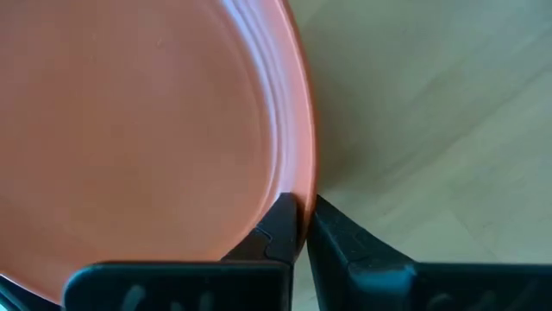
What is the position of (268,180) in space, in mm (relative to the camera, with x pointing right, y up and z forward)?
(-4, -10, 117)

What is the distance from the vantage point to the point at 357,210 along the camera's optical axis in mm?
120

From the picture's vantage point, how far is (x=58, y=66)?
12.2 centimetres

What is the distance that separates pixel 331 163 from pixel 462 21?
65 millimetres

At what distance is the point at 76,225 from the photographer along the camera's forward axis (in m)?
0.147

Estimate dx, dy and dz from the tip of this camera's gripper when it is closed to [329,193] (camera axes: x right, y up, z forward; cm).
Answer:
(1.2, 0.4, 1.1)

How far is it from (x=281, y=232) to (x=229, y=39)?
74 mm

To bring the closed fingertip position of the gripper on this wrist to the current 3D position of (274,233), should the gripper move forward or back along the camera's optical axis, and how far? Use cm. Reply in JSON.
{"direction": "back", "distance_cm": 3.8}

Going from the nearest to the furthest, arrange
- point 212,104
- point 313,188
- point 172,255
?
point 313,188, point 212,104, point 172,255

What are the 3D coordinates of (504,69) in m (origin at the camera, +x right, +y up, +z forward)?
(0.074, 0.029, 0.090)

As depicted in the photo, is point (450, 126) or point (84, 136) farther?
point (84, 136)

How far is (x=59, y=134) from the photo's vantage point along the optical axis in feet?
0.438

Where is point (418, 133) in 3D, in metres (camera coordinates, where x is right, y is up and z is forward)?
(0.052, 0.009, 0.103)

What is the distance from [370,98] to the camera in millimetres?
103

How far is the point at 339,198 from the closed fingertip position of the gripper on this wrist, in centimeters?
1.9

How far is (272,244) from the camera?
0.066 m

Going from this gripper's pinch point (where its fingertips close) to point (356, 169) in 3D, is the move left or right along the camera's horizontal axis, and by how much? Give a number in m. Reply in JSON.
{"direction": "right", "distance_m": 0.022}

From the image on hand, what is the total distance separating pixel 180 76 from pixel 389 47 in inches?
3.17

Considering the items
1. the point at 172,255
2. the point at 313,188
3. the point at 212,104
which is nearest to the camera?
the point at 313,188

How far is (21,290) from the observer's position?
0.578 ft

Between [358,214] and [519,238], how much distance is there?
0.061 m

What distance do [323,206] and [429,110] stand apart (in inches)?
2.05

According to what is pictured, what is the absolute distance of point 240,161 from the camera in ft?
0.392

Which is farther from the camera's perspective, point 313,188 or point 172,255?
point 172,255

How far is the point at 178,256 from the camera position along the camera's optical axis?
0.142 m
